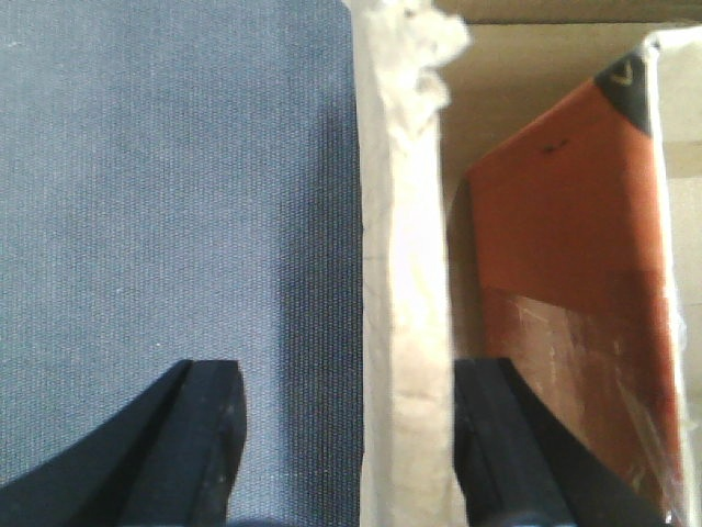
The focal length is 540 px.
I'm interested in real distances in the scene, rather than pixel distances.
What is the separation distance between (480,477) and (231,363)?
0.050 meters

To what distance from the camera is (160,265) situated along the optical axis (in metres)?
0.256

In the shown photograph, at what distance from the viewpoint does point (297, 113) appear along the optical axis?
0.862ft

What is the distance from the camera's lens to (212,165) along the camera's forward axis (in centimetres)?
26.0

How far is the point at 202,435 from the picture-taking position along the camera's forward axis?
0.085 meters

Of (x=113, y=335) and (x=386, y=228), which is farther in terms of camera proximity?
(x=113, y=335)

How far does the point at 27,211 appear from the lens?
253mm

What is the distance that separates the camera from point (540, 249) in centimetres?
15.8

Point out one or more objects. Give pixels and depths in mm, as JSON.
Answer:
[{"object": "orange carton", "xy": [559, 276], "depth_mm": 146}]

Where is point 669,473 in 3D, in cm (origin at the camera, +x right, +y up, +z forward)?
(6.7, -4.8, 11.0)

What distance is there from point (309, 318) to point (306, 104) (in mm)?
103

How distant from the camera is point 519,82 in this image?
0.255 metres

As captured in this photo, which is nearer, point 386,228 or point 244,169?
point 386,228

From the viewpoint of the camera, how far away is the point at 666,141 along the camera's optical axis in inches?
7.23

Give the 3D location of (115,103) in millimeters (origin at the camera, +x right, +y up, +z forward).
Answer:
(-106, 64, 259)

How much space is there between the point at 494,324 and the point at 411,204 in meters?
0.164

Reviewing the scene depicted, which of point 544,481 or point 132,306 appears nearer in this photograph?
point 544,481
